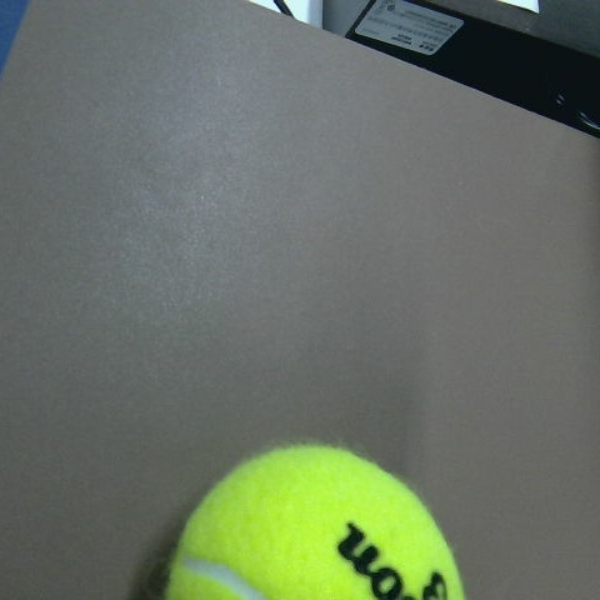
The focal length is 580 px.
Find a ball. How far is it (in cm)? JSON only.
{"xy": [308, 521], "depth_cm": 12.2}
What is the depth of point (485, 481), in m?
0.199
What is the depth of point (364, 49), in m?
0.224
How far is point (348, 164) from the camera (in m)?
0.209
